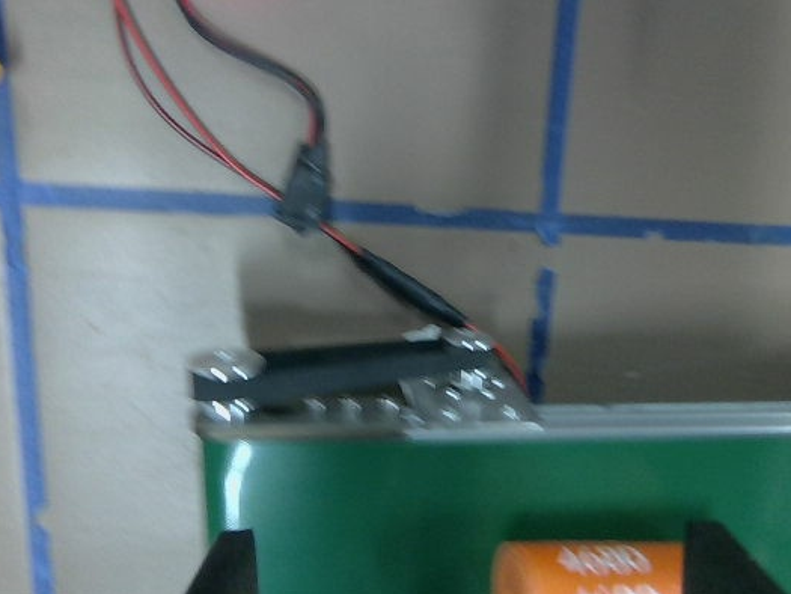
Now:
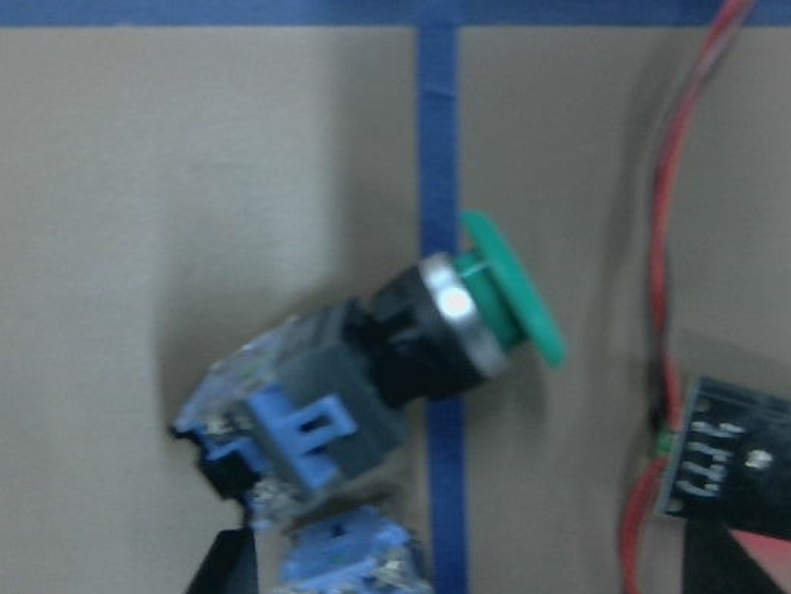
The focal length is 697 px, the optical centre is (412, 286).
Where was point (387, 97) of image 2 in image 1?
out of view
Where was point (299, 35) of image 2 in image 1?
out of view
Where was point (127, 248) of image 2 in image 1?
out of view
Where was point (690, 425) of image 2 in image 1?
out of view
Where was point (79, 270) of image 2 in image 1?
out of view
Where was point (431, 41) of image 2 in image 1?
out of view
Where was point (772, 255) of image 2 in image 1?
out of view
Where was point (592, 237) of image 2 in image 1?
out of view
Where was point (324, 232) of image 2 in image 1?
out of view
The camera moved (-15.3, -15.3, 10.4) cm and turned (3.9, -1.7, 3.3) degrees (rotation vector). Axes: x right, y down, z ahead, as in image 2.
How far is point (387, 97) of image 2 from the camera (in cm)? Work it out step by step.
In image 1: out of view, so can't triangulate
Estimated depth ≈ 16.7 cm
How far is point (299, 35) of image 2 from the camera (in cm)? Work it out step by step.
In image 1: out of view, so can't triangulate
Estimated depth ≈ 16.3 cm
